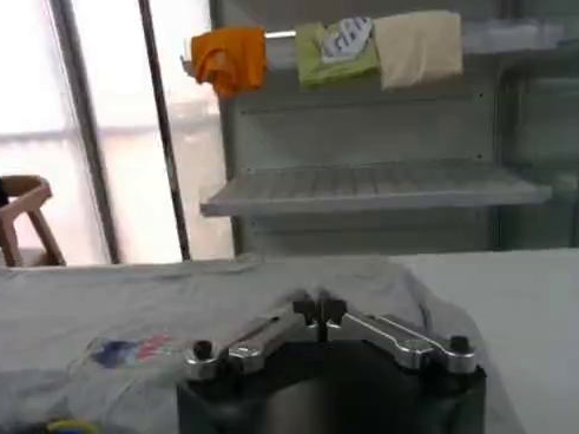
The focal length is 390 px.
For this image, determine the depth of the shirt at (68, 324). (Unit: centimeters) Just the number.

38.8

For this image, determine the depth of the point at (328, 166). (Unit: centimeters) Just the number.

134.4

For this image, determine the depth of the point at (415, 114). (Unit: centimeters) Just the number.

126.6

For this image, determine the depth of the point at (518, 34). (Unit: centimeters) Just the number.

86.2

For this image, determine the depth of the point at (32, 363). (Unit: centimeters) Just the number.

33.1

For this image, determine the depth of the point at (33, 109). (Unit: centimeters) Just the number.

175.5

